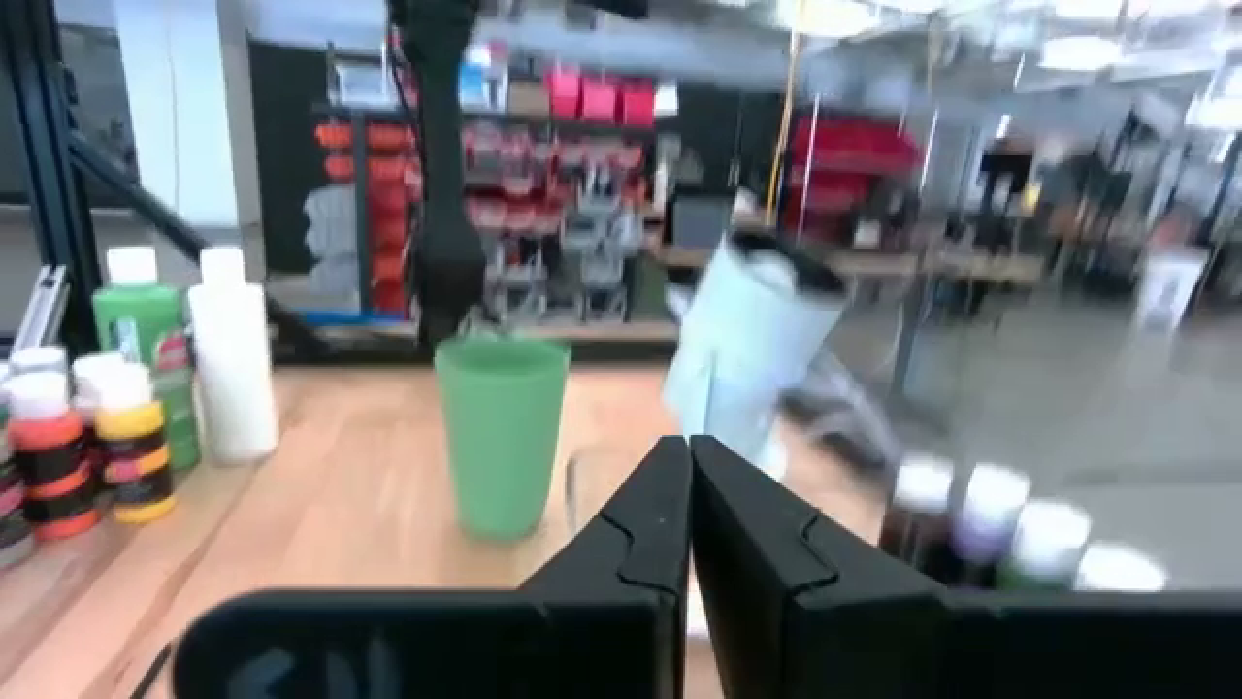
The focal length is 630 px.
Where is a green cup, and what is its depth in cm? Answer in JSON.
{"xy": [493, 435], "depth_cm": 38.7}
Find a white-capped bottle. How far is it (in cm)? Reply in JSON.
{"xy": [226, 299], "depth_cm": 46.0}
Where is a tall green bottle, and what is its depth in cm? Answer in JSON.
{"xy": [140, 313], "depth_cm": 43.6}
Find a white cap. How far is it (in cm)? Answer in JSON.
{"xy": [130, 261], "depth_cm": 43.6}
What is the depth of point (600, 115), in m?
2.172
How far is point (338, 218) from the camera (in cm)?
239.1
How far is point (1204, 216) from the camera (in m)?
4.746
